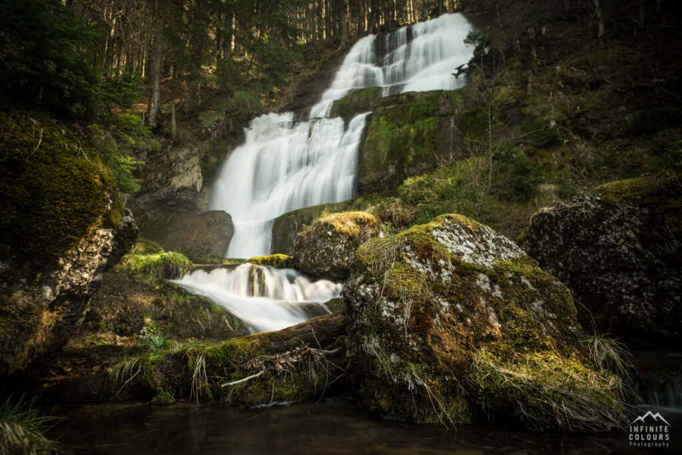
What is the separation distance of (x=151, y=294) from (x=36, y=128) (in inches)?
175

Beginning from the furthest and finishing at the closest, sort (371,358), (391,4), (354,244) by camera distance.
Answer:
1. (391,4)
2. (354,244)
3. (371,358)

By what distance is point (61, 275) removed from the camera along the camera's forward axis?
3.43 meters

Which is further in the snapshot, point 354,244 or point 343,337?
point 354,244

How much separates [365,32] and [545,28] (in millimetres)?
20240

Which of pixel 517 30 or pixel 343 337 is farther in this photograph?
pixel 517 30

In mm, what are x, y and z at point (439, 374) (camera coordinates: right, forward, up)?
(885, 2867, -1312)

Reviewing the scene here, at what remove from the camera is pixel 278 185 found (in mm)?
17406

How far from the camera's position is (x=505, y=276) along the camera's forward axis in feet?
12.0

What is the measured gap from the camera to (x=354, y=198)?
1404cm

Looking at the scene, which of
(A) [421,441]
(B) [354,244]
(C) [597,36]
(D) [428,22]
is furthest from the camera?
(D) [428,22]

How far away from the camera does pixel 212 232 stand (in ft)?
48.1

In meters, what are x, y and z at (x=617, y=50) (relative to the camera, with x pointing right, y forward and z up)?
(11.08, 12.83, 7.10)

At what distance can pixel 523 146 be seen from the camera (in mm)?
10766

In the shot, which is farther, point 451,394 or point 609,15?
point 609,15

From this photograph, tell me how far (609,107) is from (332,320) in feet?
41.9

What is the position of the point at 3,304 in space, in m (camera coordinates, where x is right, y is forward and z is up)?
(-3.18, 3.02, -0.72)

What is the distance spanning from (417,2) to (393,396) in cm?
4627

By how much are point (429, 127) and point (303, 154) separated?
7058 mm

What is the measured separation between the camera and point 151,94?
849 inches

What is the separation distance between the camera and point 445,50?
23797 mm

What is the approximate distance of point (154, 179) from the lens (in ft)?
57.7

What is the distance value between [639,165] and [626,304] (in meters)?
6.96
